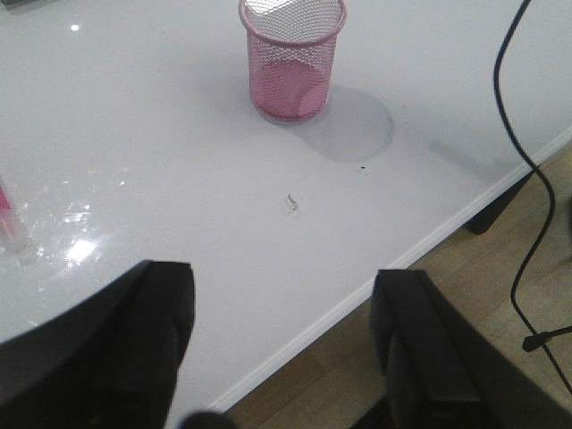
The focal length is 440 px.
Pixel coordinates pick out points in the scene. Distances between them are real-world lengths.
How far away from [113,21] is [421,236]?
407mm

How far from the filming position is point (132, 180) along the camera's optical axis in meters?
0.395

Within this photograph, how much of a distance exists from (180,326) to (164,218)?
0.287 m

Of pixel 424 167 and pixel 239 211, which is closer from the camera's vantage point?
pixel 239 211

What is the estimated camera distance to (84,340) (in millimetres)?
77

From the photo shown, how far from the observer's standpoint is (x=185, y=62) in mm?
471

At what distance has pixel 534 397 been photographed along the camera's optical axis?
0.071 metres

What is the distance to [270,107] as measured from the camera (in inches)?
16.68

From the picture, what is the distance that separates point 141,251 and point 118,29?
275 mm

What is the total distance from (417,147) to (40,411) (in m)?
0.398

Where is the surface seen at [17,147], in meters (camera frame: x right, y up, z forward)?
(-0.250, 0.044, 0.410)

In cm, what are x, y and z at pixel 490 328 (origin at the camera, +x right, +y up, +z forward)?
(45.9, -30.2, 99.6)

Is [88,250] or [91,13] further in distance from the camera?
[91,13]

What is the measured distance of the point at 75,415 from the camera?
0.074 m

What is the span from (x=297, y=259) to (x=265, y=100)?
0.517 ft

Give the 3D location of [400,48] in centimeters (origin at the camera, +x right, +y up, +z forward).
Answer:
(12.7, 16.2, 49.0)

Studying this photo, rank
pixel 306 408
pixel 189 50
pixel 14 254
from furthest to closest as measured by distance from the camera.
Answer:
pixel 306 408
pixel 189 50
pixel 14 254

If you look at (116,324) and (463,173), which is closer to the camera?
(116,324)

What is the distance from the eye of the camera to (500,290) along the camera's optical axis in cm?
104.0

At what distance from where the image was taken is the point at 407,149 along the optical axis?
41.9cm

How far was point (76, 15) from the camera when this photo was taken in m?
0.503

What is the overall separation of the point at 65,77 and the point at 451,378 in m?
0.482

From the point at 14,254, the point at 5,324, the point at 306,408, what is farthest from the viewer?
the point at 306,408
